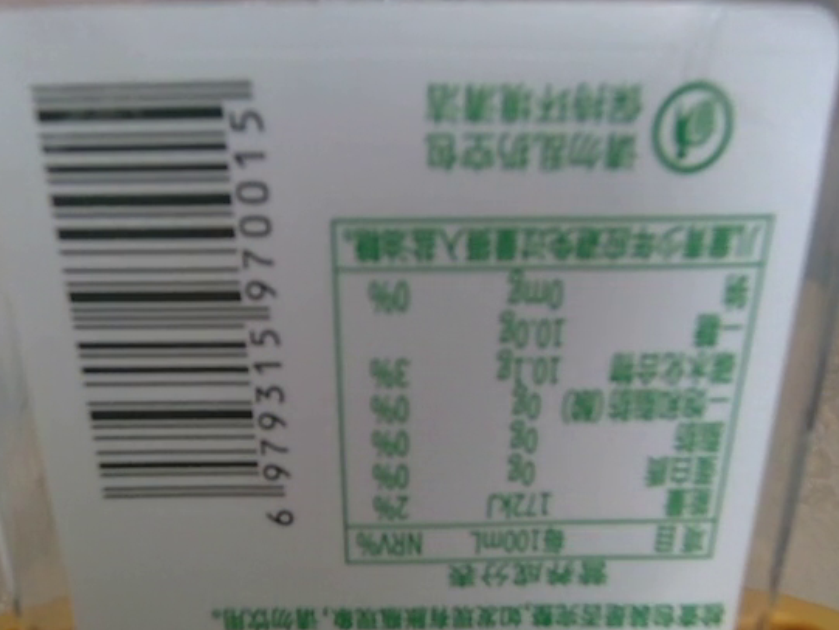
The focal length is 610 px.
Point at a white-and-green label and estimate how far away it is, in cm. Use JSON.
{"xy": [405, 297], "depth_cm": 4.0}
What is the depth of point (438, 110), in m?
0.04
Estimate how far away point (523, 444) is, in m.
0.04
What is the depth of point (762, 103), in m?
0.04
